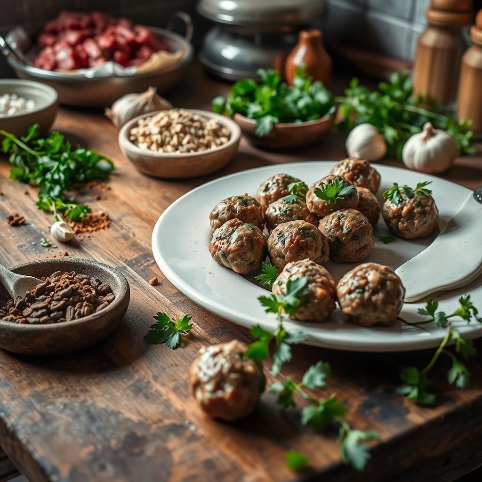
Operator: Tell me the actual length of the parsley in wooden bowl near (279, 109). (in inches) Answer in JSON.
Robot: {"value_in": 4.9}
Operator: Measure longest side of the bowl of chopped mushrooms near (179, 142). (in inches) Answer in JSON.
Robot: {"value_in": 4.5}
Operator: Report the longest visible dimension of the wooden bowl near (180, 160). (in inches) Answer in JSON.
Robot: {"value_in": 4.2}
